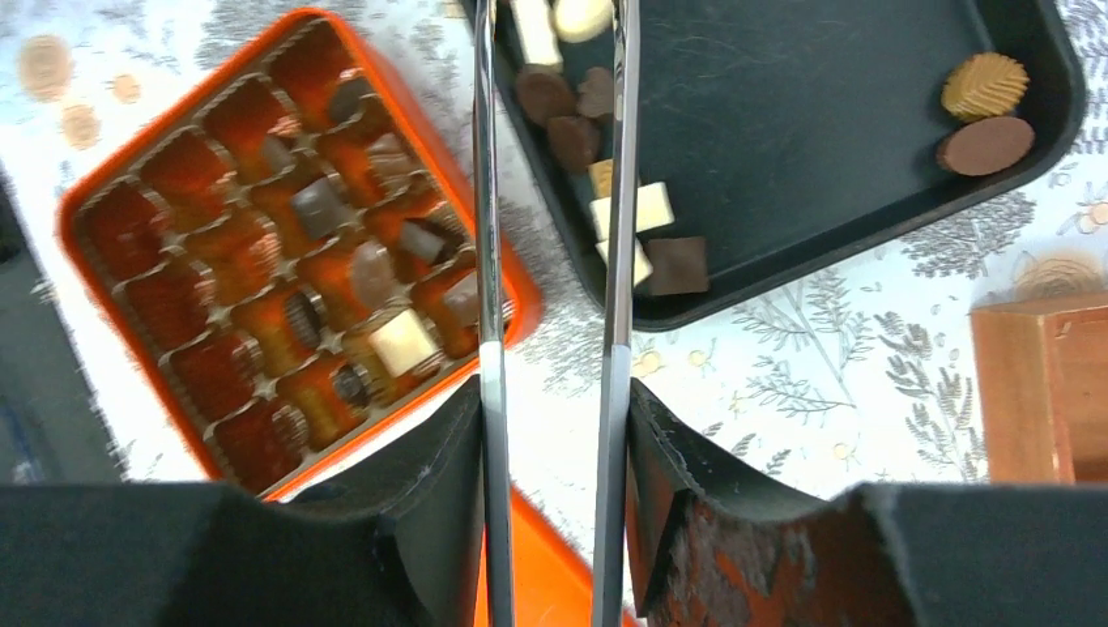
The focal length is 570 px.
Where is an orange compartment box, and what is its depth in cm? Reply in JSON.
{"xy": [267, 229], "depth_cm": 28.3}
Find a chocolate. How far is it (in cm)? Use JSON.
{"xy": [571, 131], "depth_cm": 27.3}
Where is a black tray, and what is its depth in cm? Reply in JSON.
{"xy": [795, 120], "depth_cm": 28.3}
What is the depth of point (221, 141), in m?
0.288
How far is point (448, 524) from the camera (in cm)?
8.7
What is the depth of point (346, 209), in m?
0.299
